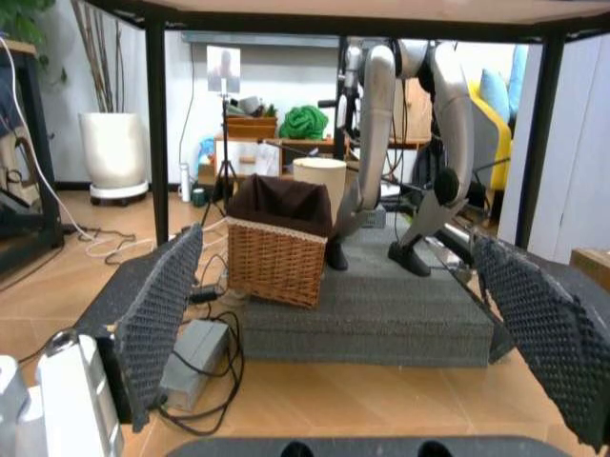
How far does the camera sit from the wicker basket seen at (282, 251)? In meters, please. 0.93
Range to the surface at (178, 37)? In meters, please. 2.36
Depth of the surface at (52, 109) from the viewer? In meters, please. 2.43
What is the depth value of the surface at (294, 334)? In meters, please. 0.93
